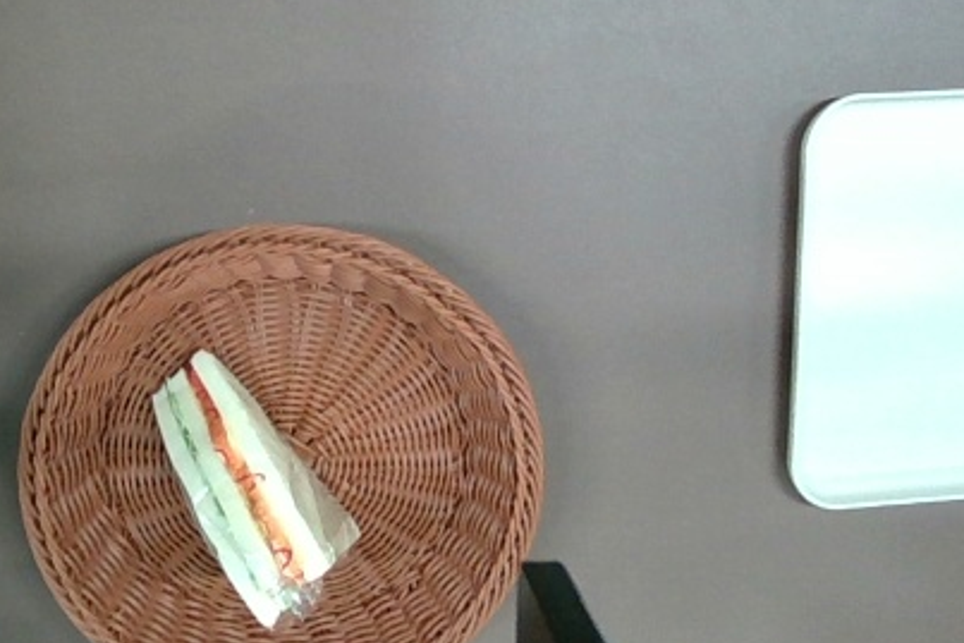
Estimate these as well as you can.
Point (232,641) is 28mm above the work surface.
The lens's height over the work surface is 546mm.
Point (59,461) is 43mm above the work surface.
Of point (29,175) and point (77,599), point (77,599) is higher.
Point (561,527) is 0mm above the work surface.
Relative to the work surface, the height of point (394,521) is 15mm.
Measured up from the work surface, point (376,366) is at 18mm.
